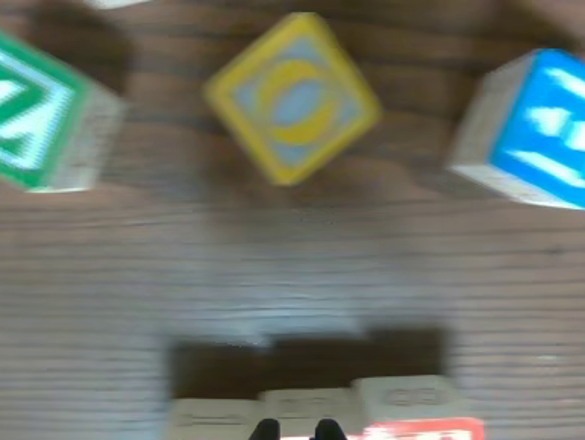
breadth of the block at pixel (291, 97) (mm) = 31
depth at the cube at pixel (25, 119) (mm) = 115
distance camera to the block at pixel (291, 97) (mm) = 116
